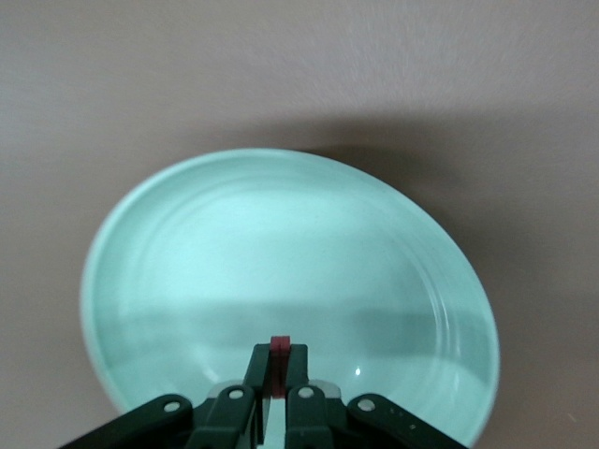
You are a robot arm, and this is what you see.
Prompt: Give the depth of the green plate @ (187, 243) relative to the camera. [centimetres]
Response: 18.0 centimetres

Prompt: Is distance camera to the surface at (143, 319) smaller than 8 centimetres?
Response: nope

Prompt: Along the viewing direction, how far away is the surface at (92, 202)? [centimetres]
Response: 19.1 centimetres

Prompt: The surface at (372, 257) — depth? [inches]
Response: 6.6 inches

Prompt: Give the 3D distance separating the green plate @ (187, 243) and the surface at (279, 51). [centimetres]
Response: 9.9 centimetres

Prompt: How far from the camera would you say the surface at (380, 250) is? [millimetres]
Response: 163 millimetres

